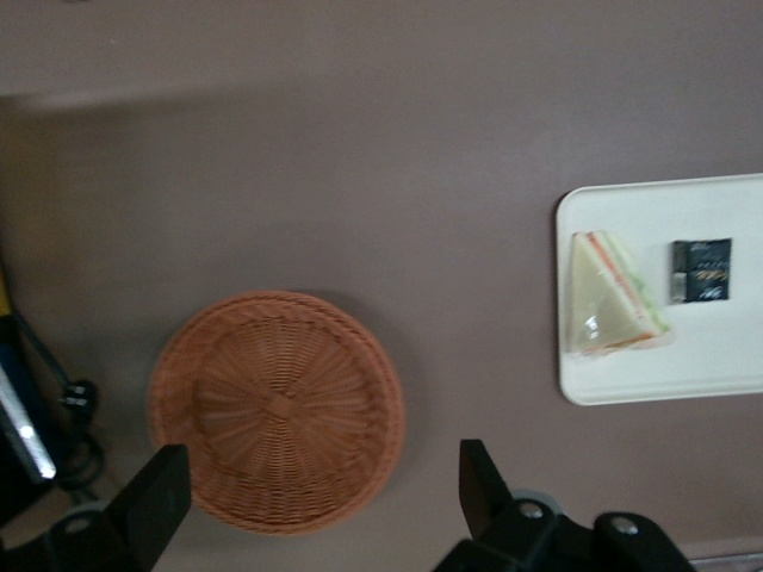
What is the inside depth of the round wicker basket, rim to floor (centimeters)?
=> 4.7
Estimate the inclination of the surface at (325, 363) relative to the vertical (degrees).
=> 83
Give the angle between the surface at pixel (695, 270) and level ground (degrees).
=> 8
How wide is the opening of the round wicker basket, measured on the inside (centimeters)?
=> 27.3
